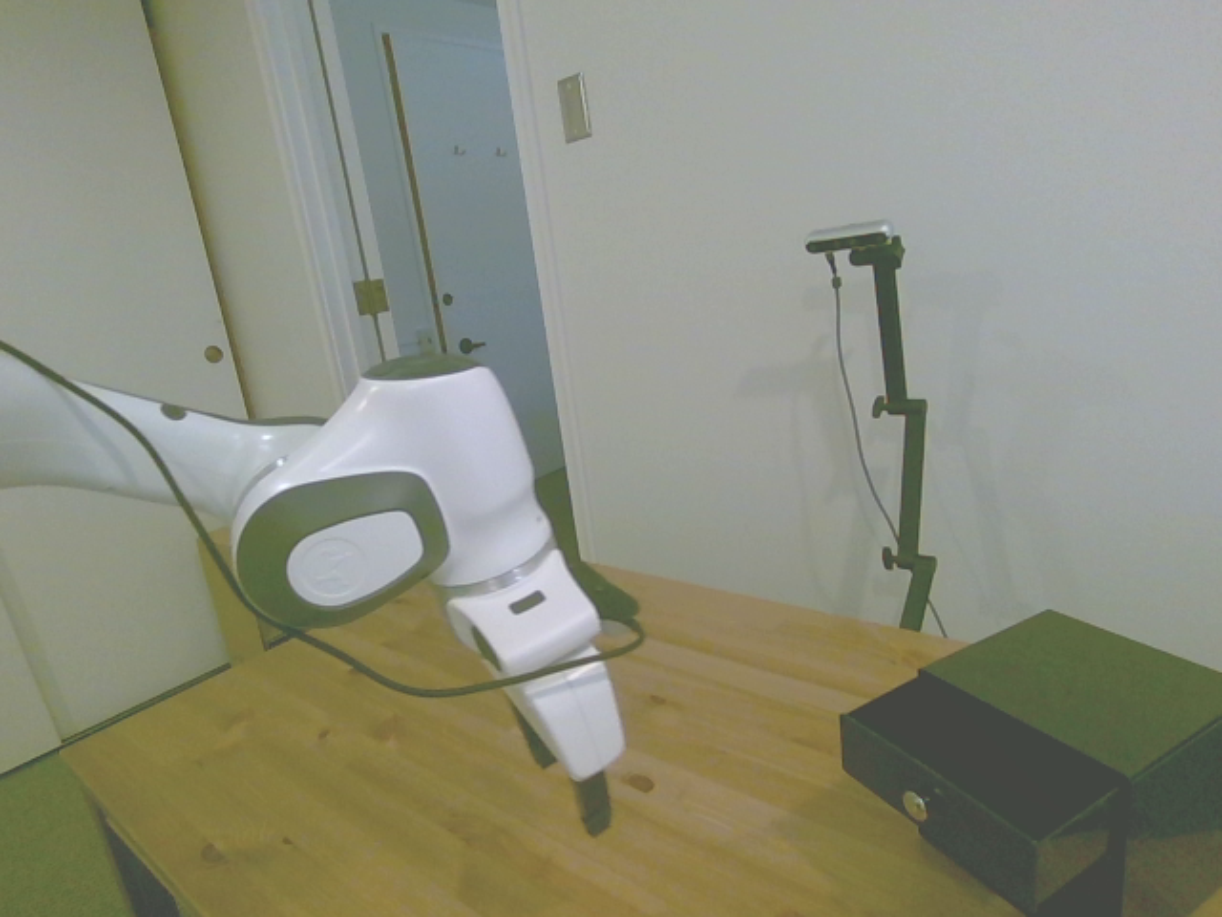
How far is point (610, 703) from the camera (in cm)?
44.4
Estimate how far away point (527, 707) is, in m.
0.497
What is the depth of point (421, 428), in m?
0.415
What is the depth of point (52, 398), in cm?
40.4
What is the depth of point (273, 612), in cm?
40.0
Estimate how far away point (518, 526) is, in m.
0.456
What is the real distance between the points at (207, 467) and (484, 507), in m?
0.184
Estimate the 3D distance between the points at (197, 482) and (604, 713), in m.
0.290
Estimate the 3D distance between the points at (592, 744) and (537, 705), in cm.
4.3
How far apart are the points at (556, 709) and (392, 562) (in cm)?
12.6
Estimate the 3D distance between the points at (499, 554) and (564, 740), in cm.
11.4
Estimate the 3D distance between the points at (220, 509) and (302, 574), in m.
0.132
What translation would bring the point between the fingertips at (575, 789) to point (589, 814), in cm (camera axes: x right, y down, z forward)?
1.2, -0.8, -5.6
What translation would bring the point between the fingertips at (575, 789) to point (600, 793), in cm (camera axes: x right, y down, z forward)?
2.0, -2.3, -5.8
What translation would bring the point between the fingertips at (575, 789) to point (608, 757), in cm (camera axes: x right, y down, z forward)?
2.5, -7.4, -12.3
